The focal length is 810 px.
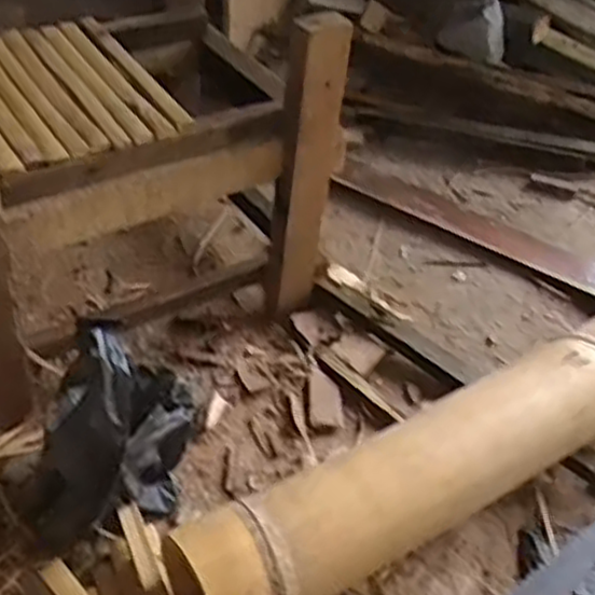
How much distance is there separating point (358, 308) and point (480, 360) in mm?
176

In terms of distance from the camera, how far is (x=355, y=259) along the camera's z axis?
4.052 ft

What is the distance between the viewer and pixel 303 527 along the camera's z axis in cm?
72.5

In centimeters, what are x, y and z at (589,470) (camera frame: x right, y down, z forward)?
(35.2, 20.9, 97.7)

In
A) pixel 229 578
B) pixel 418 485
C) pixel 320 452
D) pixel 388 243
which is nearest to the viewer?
pixel 229 578

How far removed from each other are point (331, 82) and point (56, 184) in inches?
12.19

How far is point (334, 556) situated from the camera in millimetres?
722

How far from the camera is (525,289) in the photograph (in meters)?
1.208

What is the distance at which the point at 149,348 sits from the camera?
3.448 ft

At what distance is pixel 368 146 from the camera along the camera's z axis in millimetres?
1459

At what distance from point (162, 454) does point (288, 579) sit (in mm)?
224

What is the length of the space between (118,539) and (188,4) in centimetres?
67.4

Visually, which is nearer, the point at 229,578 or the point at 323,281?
the point at 229,578

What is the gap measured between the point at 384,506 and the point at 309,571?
9.9 centimetres

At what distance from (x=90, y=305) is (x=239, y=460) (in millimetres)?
327

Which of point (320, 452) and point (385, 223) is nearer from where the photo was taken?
point (320, 452)

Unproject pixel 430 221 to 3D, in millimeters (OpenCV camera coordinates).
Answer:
(211, -121, 1278)

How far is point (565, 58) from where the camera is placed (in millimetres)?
1564

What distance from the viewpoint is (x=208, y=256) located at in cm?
120.5

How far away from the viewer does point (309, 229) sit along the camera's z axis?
1019 mm

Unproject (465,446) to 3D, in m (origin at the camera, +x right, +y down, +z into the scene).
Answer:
(0.172, 0.153, 0.830)

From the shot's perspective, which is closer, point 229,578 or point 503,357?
point 229,578

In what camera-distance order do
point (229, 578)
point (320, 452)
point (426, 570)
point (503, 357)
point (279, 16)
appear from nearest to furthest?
point (229, 578) → point (426, 570) → point (320, 452) → point (503, 357) → point (279, 16)
